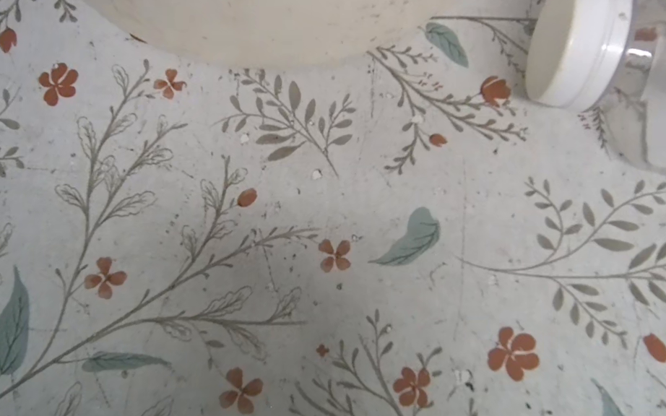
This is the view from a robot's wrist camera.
Query: Which one is closer to the lens, the spot at 329,13 or the spot at 435,119, in this image?
Result: the spot at 329,13
Query: depth from camera for the spot at 551,52
Result: 16.7 cm
Query: How far is the spot at 442,248 from where the picture was taken?
Result: 17.7 cm
Query: Compute the depth of the spot at 82,155 in camera coordinates.
Result: 18.3 cm
Query: Please report the distance between the lens and the spot at 313,152.
Result: 18.7 cm
Query: How far away does the spot at 22,144 sit from the point where this was shot?
Result: 18.4 cm
